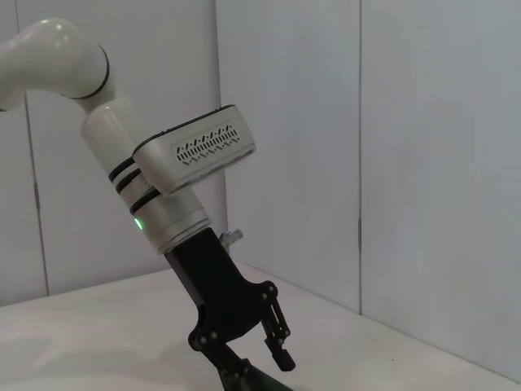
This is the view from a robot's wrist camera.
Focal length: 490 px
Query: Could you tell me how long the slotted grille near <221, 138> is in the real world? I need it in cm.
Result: The longest measurement of the slotted grille near <221, 138> is around 5.9 cm.
